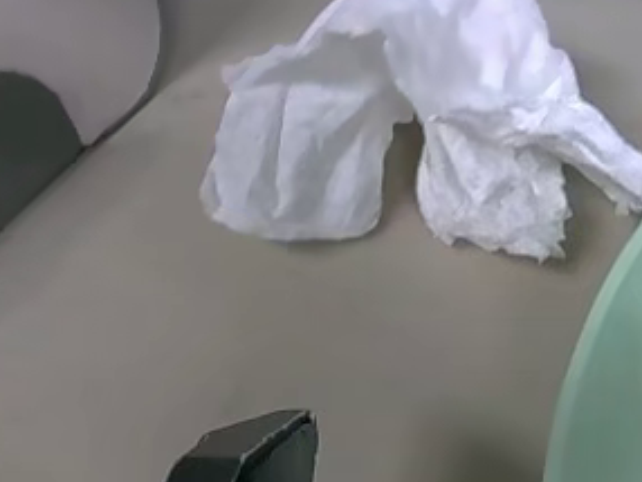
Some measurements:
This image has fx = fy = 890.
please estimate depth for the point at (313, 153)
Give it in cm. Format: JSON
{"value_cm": 13.1}

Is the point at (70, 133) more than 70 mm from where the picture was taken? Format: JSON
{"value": true}

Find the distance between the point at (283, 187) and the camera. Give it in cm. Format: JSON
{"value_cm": 13.2}

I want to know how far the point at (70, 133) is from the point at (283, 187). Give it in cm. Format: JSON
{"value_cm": 4.1}

